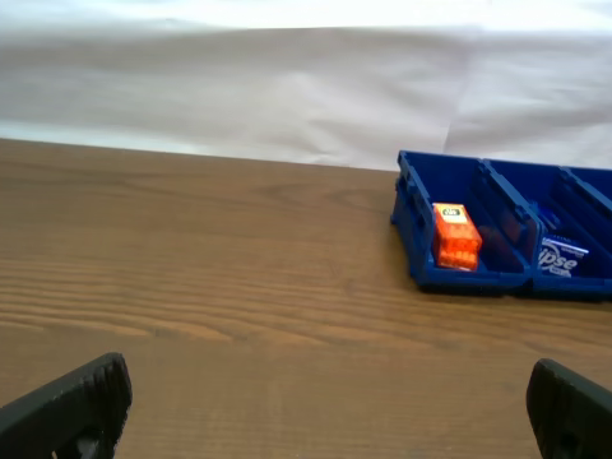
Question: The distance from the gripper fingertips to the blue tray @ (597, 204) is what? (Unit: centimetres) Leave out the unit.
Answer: 43.3

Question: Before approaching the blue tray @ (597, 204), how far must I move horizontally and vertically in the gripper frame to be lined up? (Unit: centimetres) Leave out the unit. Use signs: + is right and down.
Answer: (26.2, 8.9)

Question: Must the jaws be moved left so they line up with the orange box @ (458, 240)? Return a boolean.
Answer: false

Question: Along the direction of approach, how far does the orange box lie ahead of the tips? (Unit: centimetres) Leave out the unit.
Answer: 29.2

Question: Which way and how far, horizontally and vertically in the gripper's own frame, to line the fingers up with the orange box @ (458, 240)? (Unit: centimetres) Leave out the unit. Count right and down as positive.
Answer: (11.6, 11.4)

